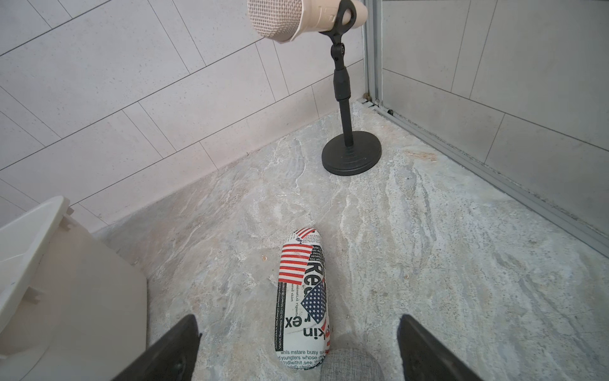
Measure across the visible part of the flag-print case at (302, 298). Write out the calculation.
True size: about 6.1 cm
Edges: (276, 298), (327, 298)
Apparent size = 327 - 276 = 51 px
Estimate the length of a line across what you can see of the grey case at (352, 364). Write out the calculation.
True size: about 5.4 cm
Edges: (322, 364), (379, 364)
Apparent size = 379 - 322 = 57 px
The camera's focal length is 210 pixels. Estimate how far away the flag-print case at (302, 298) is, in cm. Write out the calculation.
Depth = focal length * true size / apparent size = 210 * 6.1 / 51 = 25.1 cm
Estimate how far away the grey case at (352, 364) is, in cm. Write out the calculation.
Depth = focal length * true size / apparent size = 210 * 5.4 / 57 = 19.9 cm
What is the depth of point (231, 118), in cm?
52.5
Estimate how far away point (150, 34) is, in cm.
39.3
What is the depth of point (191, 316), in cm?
9.2
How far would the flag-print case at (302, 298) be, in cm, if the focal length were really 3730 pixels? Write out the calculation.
Depth = focal length * true size / apparent size = 3730 * 6.1 / 51 = 446.1 cm
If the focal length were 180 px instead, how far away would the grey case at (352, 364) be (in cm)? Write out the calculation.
Depth = focal length * true size / apparent size = 180 * 5.4 / 57 = 17.1 cm
